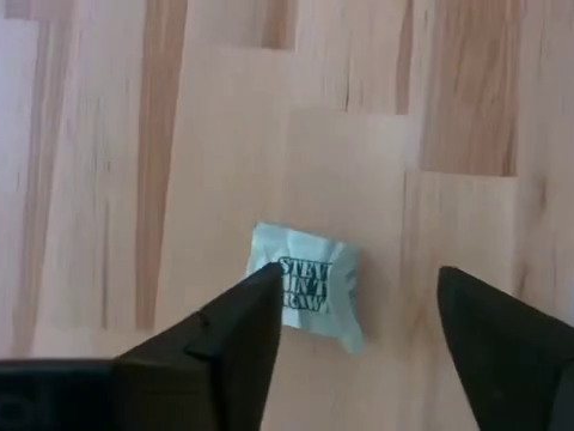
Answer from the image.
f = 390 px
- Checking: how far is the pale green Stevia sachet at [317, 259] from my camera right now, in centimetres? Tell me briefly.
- 14.1 cm from the camera.
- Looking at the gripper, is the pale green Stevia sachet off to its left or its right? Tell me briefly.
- Left, judging by the image.
